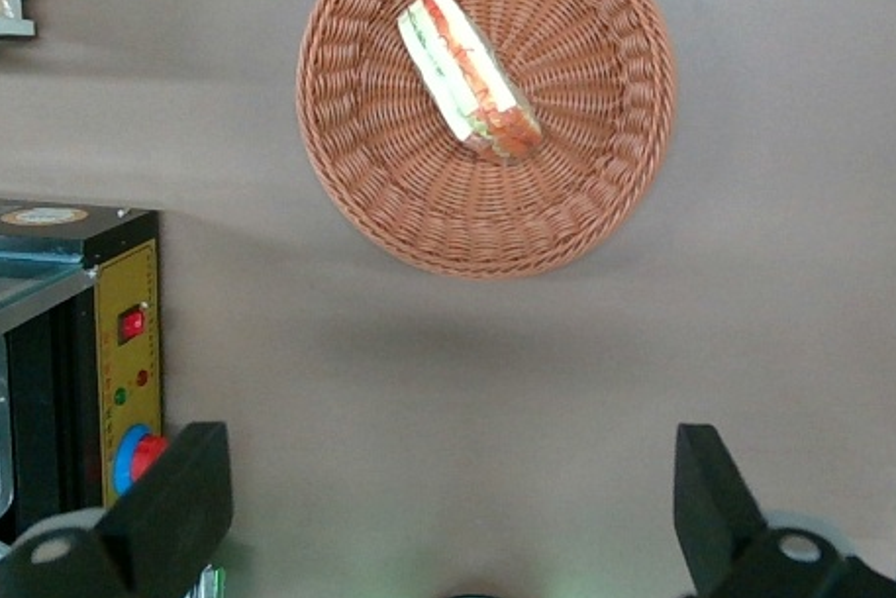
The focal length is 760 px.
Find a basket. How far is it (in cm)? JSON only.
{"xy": [569, 16], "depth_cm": 61.7}
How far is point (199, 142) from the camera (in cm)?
65.8
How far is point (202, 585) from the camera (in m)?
0.707
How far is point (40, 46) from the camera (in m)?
0.646
